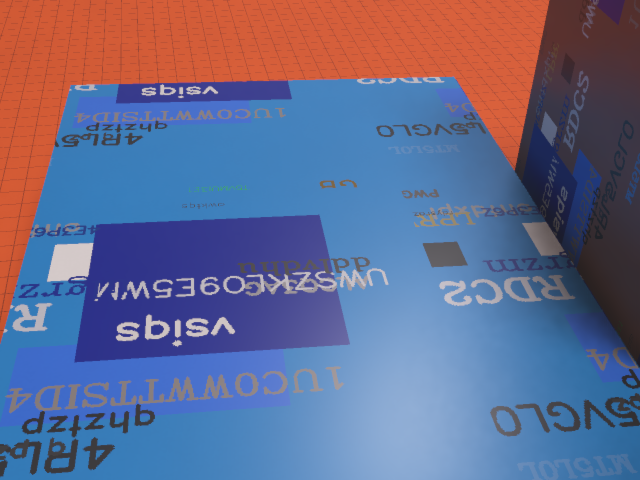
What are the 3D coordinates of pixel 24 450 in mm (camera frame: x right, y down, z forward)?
(-59, 42, 161)

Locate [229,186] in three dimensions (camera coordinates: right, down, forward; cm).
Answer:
(-2.7, -1.6, 24.4)

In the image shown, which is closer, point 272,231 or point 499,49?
point 272,231

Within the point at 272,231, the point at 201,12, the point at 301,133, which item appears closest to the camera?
the point at 272,231

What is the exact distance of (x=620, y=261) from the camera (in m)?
0.200

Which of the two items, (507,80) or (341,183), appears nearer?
(341,183)

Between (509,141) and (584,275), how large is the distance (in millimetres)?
132

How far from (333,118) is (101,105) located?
0.082 m

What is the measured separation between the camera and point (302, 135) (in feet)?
0.892

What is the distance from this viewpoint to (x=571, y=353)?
0.190 meters

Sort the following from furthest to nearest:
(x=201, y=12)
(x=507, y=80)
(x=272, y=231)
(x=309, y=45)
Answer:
(x=201, y=12) → (x=309, y=45) → (x=507, y=80) → (x=272, y=231)

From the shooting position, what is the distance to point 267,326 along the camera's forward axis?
19.3 centimetres

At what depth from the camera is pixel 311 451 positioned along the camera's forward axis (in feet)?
0.536

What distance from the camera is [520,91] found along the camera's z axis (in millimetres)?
383

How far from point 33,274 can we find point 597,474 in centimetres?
14.1

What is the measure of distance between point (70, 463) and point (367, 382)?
2.53 inches

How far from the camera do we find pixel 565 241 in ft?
0.762

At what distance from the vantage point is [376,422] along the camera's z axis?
0.170 m

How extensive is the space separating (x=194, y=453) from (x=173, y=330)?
0.123 feet

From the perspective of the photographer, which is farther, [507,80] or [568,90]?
[507,80]

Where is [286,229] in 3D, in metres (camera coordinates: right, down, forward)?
(-0.009, -0.003, 0.227)

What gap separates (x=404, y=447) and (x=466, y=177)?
112 mm

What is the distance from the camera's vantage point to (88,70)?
0.384 metres
